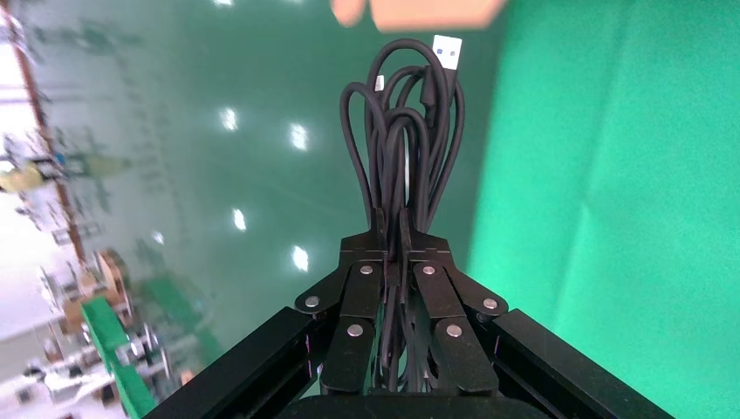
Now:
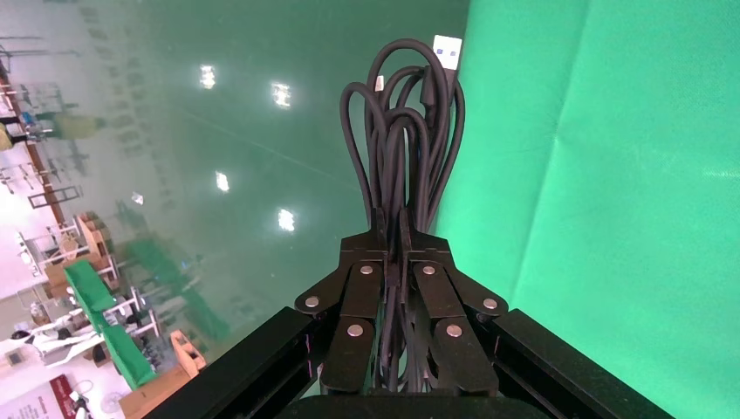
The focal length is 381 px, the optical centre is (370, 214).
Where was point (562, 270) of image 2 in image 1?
[591, 327]
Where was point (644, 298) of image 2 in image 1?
[679, 360]
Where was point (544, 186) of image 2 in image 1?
[569, 244]
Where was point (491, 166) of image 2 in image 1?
[515, 224]
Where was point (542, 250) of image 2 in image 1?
[569, 308]
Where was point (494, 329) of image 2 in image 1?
on the gripper
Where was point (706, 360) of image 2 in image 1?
out of view
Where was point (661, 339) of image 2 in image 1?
[701, 404]
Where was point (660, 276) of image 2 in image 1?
[694, 338]
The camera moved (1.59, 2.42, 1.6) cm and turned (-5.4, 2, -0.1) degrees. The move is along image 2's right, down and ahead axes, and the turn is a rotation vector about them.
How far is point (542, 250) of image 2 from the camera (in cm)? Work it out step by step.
Match in image 1: (569, 308)
Lens distortion: small
Corrected for the turn = (569, 308) rotated by (5.4, -2, 0.1) degrees = (549, 270)
Parallax in y = 270 - 250 = 20 px
Pixels from centre = 270 - 214 = 56 px
Depth = (focal length × move down - pixels from centre × move ahead) / parallax = (381 × 2.42 - 56 × 1.6) / 20 = (922.02 - 89.6) / 20 = 832.42 / 20 = 41.6 cm
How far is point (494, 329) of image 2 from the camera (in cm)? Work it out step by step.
Match in image 1: it moves with the camera, so can't triangulate
Estimated depth ≈ 10.0 cm
